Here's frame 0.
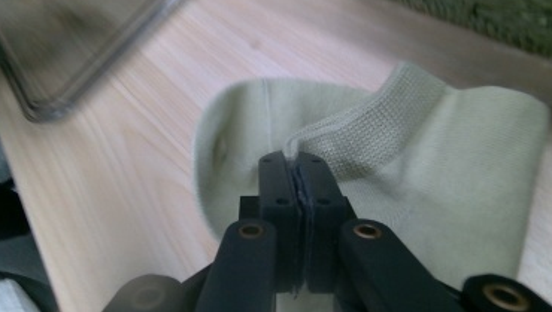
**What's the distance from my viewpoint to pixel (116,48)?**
Judging by eye, pixel (116,48) is 19.5cm from the camera.

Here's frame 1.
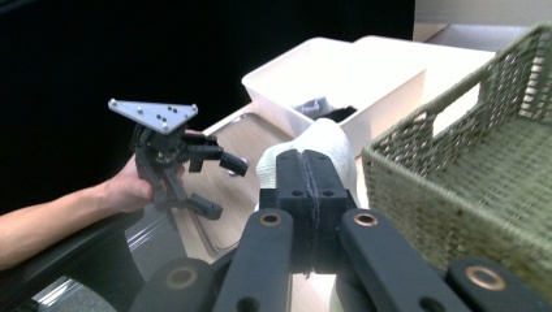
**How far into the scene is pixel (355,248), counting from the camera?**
From the lens, pixel (355,248) is about 6.5cm away.

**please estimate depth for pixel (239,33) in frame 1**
Measured from the camera, pixel (239,33) in frame 1 is 131.4cm away.

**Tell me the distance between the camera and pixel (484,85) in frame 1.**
The distance between the lens and pixel (484,85) in frame 1 is 29.6cm.

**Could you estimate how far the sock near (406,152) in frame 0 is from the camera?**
The sock near (406,152) in frame 0 sits 9.8cm from the camera.

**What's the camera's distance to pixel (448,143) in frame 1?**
The photo places pixel (448,143) in frame 1 at a depth of 31.1cm.

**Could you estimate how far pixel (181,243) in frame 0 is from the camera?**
Looking through the camera, pixel (181,243) in frame 0 is about 13.2cm away.

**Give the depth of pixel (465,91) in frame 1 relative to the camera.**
The camera depth at pixel (465,91) in frame 1 is 28.1cm.

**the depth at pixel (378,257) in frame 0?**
The range from the camera to pixel (378,257) in frame 0 is 6.2cm.

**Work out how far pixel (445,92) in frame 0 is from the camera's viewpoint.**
The distance from the camera to pixel (445,92) in frame 0 comes out to 10.2cm.

